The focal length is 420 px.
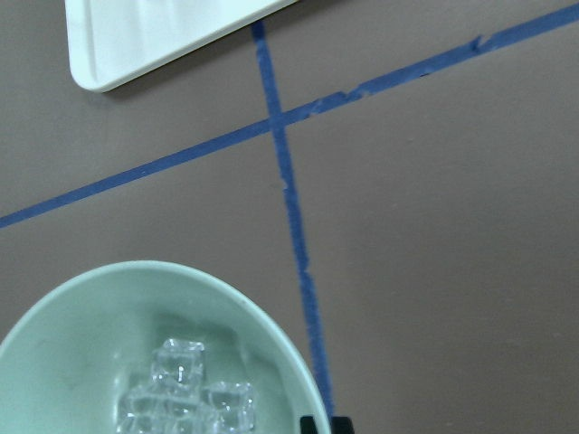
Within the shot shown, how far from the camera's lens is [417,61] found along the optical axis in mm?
258

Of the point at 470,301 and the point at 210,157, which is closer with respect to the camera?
the point at 470,301

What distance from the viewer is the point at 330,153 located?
0.271 metres

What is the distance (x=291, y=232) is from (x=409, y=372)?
10.9 centimetres

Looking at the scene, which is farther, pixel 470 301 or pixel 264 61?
pixel 264 61

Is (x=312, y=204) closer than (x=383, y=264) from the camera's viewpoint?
No

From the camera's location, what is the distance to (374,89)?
266 mm

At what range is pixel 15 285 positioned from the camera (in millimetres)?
362

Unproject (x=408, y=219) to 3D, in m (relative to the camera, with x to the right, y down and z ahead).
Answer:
(0.070, 0.002, 0.248)

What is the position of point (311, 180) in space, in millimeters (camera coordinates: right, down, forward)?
(14, -23, 274)

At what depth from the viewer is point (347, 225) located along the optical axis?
26.1 cm

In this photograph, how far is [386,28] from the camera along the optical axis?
269 millimetres

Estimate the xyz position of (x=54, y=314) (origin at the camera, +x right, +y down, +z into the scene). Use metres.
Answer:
(-0.106, 0.044, 0.188)

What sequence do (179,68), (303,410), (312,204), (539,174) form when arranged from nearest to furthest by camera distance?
1. (303,410)
2. (539,174)
3. (312,204)
4. (179,68)

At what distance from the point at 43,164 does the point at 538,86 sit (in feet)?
1.254

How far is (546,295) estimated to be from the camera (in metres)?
0.218

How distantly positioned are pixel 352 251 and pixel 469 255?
0.066 m

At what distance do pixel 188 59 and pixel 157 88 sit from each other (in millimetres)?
34

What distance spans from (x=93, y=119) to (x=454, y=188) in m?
0.292

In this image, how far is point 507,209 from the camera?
229 millimetres

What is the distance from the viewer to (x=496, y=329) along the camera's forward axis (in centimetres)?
22.4

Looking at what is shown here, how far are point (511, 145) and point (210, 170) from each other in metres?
0.195

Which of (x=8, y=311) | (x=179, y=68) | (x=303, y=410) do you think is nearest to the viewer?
(x=303, y=410)
